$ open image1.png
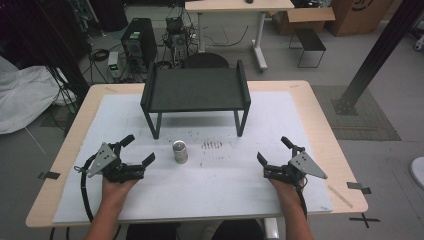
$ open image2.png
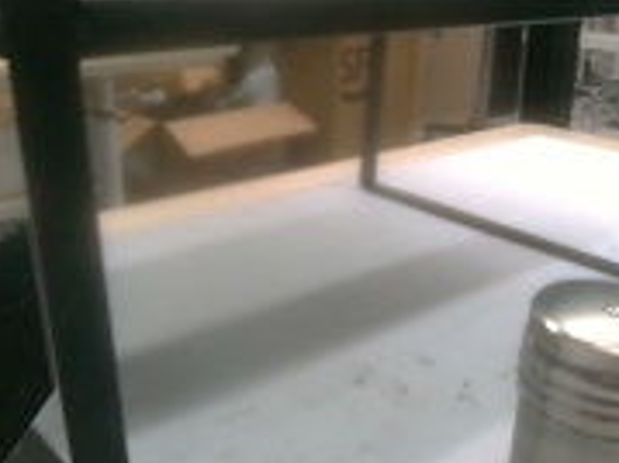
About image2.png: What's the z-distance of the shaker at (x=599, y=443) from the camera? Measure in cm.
16.6cm

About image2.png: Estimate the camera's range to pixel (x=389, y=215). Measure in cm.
47.6cm

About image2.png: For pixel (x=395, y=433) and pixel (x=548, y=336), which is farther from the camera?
Pixel (x=395, y=433)

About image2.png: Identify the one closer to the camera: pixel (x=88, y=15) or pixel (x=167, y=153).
Pixel (x=88, y=15)

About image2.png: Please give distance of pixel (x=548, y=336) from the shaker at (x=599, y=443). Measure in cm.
2.6cm

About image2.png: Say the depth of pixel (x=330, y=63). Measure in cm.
252.4cm

